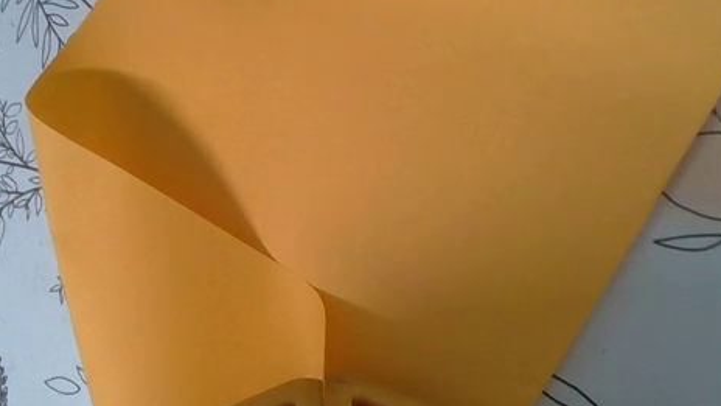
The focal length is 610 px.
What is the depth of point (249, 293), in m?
0.101
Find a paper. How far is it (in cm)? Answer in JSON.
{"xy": [431, 77], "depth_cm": 8.7}
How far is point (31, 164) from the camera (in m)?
0.125
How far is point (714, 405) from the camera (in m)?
0.074
